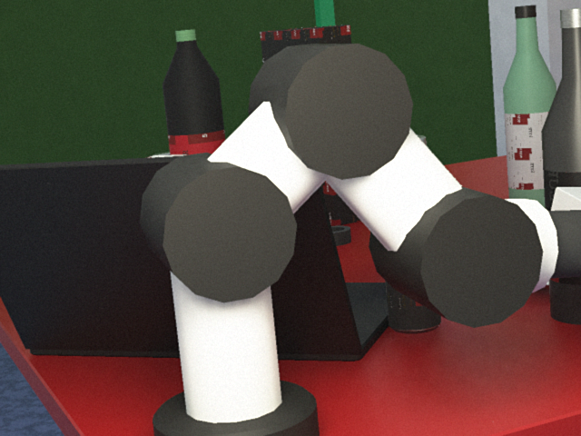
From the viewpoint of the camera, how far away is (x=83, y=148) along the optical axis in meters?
4.572

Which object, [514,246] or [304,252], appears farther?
[304,252]

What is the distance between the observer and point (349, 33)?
1.622m

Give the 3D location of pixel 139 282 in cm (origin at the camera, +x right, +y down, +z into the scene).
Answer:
(-14.2, 6.0, 102.6)

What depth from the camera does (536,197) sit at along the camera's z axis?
5.188 feet

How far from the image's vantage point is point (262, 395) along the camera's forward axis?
31.54 inches

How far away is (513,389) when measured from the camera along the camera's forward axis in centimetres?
90.6

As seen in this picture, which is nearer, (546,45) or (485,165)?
(485,165)

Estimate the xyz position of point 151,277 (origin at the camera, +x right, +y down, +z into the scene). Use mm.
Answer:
(-130, 55, 1019)

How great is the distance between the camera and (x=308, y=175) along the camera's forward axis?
78.5cm

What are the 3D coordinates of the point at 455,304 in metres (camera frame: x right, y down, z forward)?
(0.117, 0.061, 0.773)

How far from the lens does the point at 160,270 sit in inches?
39.76

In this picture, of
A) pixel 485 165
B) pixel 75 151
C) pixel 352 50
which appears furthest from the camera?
pixel 75 151

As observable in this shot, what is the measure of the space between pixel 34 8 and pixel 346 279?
11.410 feet

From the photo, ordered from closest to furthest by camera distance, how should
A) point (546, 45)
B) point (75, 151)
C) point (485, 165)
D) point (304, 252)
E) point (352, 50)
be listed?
point (352, 50) < point (304, 252) < point (485, 165) < point (546, 45) < point (75, 151)

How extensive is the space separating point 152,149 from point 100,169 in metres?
3.608

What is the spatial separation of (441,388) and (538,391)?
0.265 ft

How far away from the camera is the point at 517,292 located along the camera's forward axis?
30.95 inches

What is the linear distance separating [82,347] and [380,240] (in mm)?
416

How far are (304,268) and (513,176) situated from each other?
714 mm

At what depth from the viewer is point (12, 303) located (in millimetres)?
1092

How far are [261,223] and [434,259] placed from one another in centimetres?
12.3
